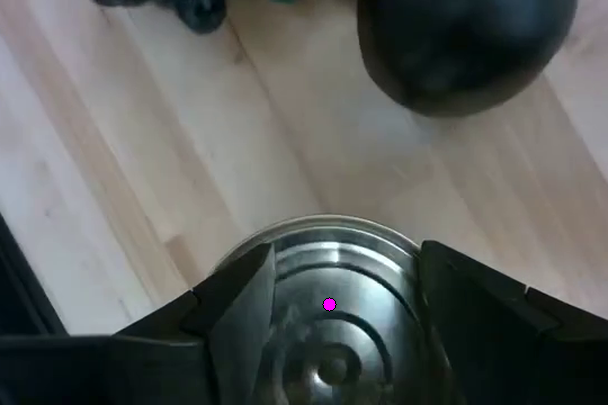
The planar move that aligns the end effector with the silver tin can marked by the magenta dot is 0.01m to the left and 0.01m down.
